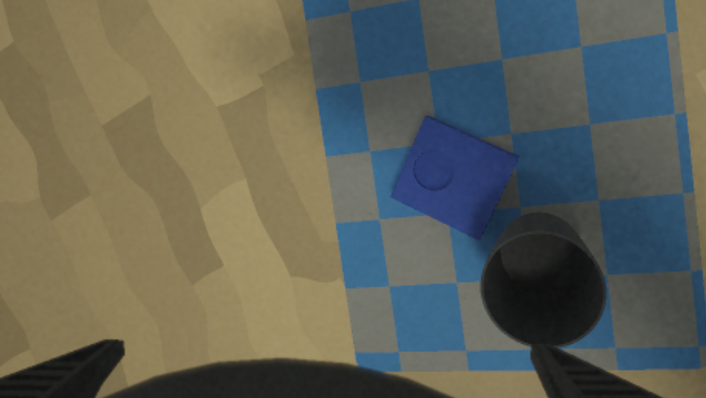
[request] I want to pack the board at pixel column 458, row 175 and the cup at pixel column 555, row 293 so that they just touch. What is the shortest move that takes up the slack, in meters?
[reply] Approximately 0.01 m.
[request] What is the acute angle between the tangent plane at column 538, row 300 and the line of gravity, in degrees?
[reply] Approximately 5°.
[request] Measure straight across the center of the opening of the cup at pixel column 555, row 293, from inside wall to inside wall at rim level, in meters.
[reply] Approximately 0.06 m.
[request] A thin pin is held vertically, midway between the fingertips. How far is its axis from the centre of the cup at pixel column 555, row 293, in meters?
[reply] Approximately 0.07 m.
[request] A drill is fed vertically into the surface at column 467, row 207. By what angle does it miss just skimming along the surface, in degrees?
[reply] Approximately 90°.
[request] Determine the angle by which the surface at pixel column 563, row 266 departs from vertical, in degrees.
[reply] Approximately 90°.
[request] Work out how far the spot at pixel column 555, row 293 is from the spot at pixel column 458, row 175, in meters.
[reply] Approximately 0.10 m.
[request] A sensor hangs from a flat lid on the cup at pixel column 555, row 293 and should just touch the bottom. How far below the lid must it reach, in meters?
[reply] Approximately 0.07 m.
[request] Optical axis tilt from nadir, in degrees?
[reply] Approximately 22°.
